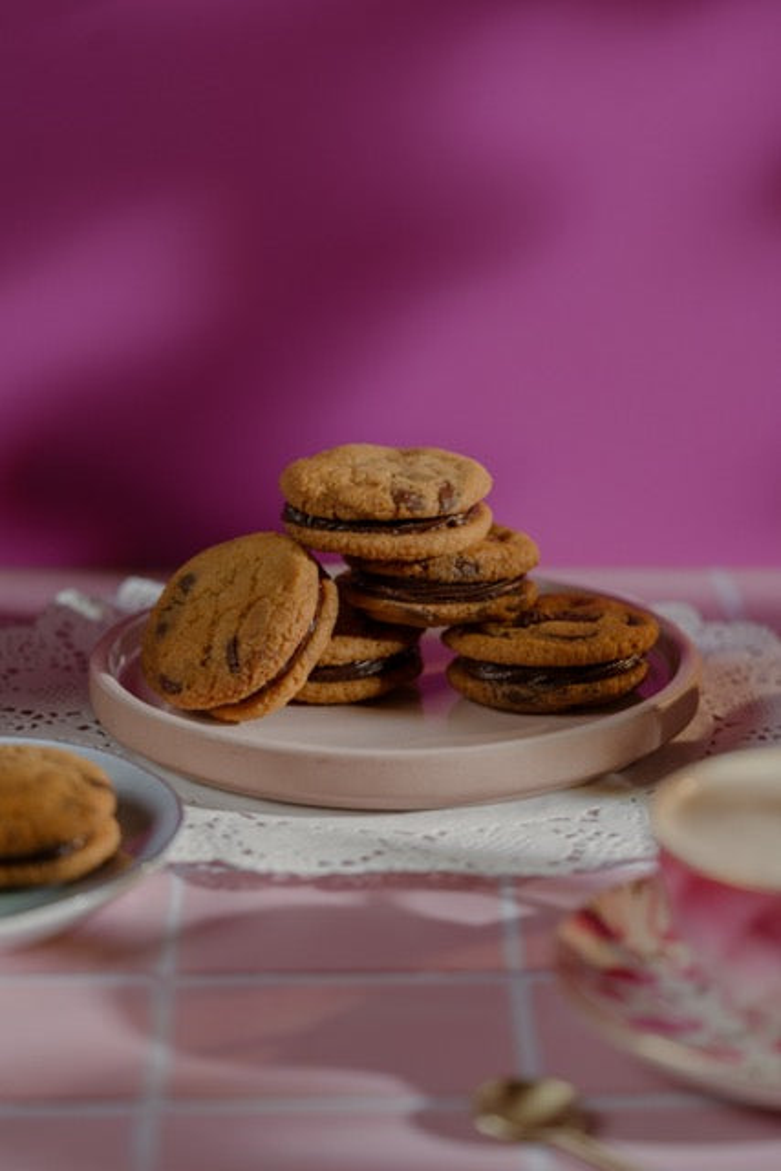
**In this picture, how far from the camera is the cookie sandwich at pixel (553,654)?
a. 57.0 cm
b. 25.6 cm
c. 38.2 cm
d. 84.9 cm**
d.

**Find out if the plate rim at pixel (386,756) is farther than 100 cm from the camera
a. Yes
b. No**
b.

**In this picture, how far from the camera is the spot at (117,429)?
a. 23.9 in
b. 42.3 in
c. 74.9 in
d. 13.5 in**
b.

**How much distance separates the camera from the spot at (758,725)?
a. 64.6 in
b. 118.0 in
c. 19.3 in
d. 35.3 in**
d.

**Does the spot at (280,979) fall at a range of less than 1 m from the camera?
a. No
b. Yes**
b.

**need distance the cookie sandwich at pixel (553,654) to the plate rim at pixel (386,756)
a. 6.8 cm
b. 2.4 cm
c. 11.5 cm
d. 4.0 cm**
a.

